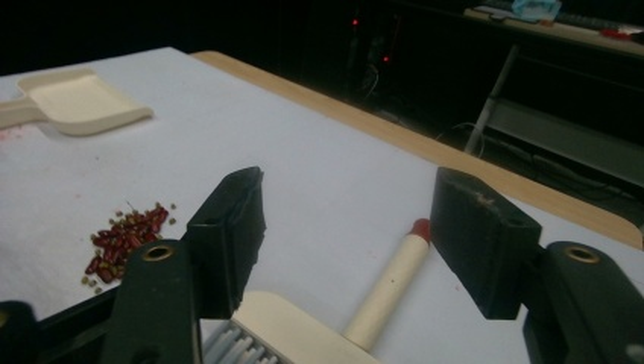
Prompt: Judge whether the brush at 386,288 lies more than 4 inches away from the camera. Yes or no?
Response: Yes

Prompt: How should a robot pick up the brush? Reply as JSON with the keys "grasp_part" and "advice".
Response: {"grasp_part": "handle", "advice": "Close the fingers firmly around the handle and keep the bristles facing the table."}

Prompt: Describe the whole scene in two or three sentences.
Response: A white-topped table with a light wood edge holds a cream dustpan, a small pile of dark red and tan bean-like pieces, and a cream brush whose handle has a red tip. Two dark gripper fingers reach in from the bottom of the view. The background is dark, with a couple of small red lights and a shelf or desk at the upper right.

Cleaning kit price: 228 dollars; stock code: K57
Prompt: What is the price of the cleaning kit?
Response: 228 dollars

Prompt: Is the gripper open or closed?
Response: The gripper is open.

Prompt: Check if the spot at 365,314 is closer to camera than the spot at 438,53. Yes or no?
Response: Yes

